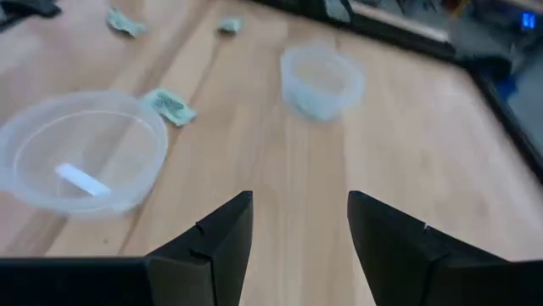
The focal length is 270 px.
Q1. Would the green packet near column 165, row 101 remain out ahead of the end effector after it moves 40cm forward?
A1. No

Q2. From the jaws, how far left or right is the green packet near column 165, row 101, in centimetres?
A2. Left 13.2cm

